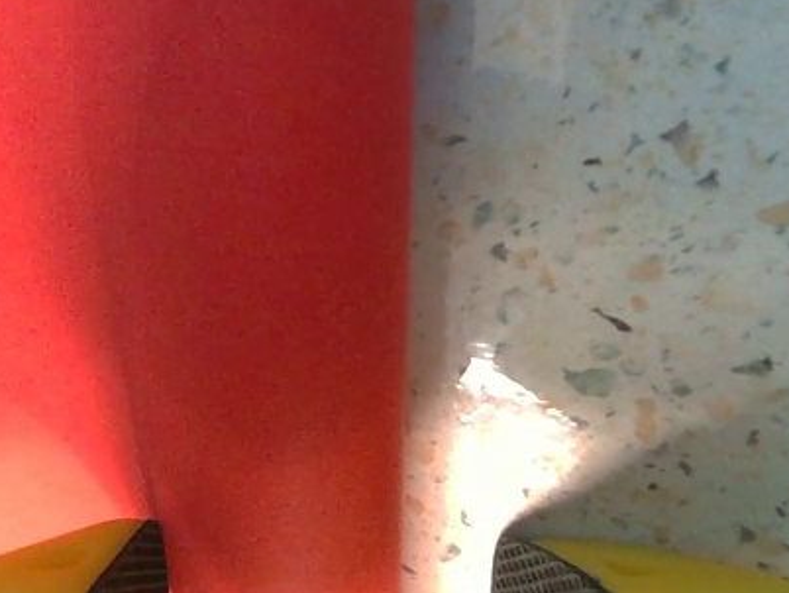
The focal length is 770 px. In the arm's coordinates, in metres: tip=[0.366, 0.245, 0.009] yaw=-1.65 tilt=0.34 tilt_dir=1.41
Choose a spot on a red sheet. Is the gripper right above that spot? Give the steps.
Red sheet: at (75, 46)
Going straight down, the gripper lands at: (350, 554)
Offset right in the image ~ -0.028 m
Offset up in the image ~ 0.059 m
Image right, in the arm's axes = (cos(yaw), sin(yaw)) = (cos(-1.65), sin(-1.65)) = (-0.079, -0.997)
Image up, in the arm's axes = (-sin(yaw), cos(yaw)) = (0.997, -0.079)
Move = offset right * image right + offset up * image up = -0.028 * (-0.079, -0.997) + 0.059 * (0.997, -0.079) = (0.061, 0.023) m
Target = tip + move = (0.366, 0.245) + (0.061, 0.023) = (0.427, 0.268) m
Distance to move = sqrt(0.061**2 + 0.023**2) = 0.065 m
Lined up (within 0.02 m)? 0.065 >= 0.02, so no
